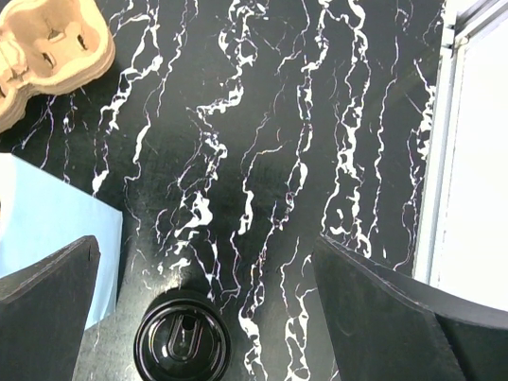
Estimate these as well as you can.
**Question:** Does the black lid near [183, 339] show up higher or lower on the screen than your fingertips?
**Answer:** Lower.

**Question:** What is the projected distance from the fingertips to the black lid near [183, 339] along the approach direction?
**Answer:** ~4 centimetres.

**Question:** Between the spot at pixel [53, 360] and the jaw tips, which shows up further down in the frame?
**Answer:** The spot at pixel [53, 360].

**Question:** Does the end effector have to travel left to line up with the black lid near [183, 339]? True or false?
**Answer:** True.

